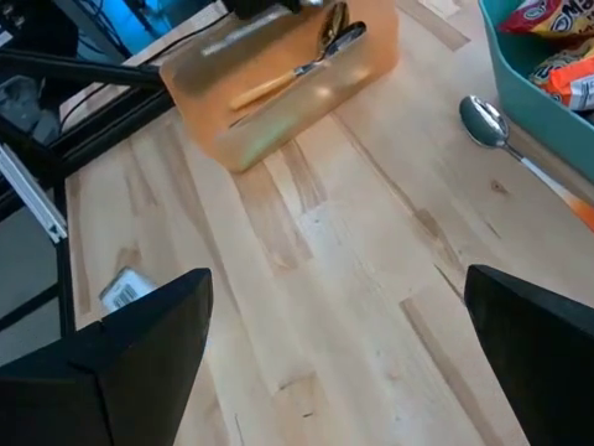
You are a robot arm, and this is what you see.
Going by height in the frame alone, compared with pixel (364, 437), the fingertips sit higher.
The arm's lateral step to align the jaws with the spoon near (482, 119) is 5.6 inches to the right.
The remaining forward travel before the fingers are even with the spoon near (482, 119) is 10.8 inches.
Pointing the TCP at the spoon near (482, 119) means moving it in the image up.
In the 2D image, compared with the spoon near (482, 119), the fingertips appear lower.
